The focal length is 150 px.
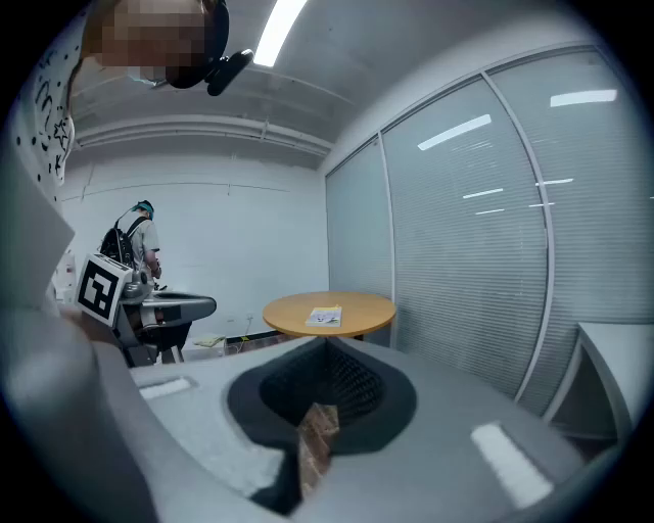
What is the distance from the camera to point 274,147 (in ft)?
7.15

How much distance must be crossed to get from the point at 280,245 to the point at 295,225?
1.305 ft

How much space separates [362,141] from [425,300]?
1823mm

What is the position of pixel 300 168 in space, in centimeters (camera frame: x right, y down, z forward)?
(-48.5, -158.0, 239.2)

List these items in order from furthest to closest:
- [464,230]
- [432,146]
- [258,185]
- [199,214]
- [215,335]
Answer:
[258,185] → [199,214] → [215,335] → [432,146] → [464,230]

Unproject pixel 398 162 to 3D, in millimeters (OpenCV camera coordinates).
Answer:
(636, -901, 1221)

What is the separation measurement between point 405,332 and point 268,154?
3.03 metres

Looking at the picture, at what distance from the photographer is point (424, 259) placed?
1.09 metres

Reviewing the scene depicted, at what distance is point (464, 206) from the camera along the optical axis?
810 mm

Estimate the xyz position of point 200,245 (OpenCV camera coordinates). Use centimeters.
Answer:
(-165.1, -18.6, 164.4)

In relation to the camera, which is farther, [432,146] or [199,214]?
[199,214]

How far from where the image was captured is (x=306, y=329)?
0.74 meters

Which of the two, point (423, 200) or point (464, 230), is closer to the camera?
point (464, 230)

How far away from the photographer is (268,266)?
2.05 m

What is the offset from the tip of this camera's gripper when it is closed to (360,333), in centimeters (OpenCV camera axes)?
(16.0, 31.0, 60.6)

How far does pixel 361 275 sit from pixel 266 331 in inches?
60.62

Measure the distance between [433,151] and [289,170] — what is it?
2.11m

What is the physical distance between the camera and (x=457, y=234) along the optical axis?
86.9 cm

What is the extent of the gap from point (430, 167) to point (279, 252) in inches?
78.87

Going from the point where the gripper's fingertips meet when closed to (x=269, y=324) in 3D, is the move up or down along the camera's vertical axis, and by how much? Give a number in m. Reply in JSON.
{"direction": "down", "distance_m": 0.325}

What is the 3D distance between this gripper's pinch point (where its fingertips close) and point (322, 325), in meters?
0.73

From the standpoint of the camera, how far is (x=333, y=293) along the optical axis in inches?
60.32

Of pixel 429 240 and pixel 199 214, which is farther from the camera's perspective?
pixel 199 214

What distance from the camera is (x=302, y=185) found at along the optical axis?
238.5cm

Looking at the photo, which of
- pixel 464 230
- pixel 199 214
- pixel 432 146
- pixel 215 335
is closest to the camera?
pixel 464 230

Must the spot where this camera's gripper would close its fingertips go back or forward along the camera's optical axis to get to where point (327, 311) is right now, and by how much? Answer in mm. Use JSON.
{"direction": "forward", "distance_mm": 864}

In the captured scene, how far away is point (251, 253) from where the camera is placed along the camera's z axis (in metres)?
1.96
